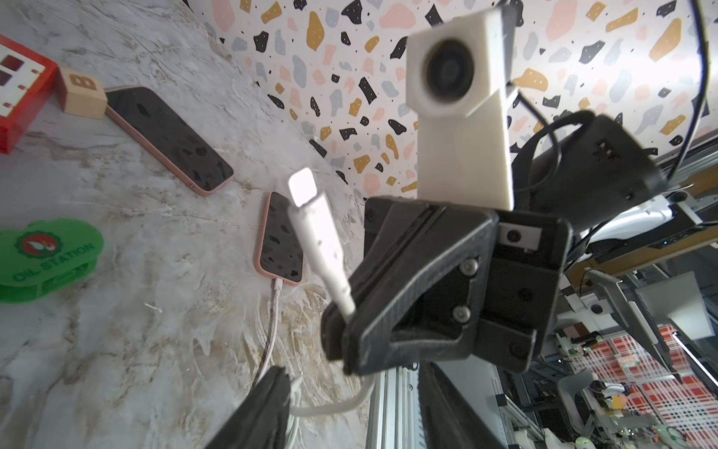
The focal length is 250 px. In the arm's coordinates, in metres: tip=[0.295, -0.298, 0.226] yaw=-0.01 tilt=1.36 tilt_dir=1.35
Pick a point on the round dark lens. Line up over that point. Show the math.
Round dark lens: at (450, 78)
Where the gripper would land: (355, 376)
Gap right in the image ≈ -0.022 m, after correcting for the viewing angle (in raw pixels, the point is right of the landing spot)
Gap up in the image ≈ 0.086 m
Image right, in the arm's axes = (cos(yaw), sin(yaw)) = (cos(-0.01), sin(-0.01)) = (1.000, -0.010)
Image up, in the arm's axes = (-sin(yaw), cos(yaw)) = (0.010, 1.000)
Move = gap right × image right + gap up × image up = -0.022 × (1.000, -0.010) + 0.086 × (0.010, 1.000) = (-0.021, 0.086) m
Target = tip + move = (0.295, -0.298) + (-0.021, 0.086) = (0.274, -0.212) m
Distance to move = √((-0.021)² + 0.086²) = 0.089 m
Lined up already (within 0.02 m)? 0.089 ≥ 0.02, so no
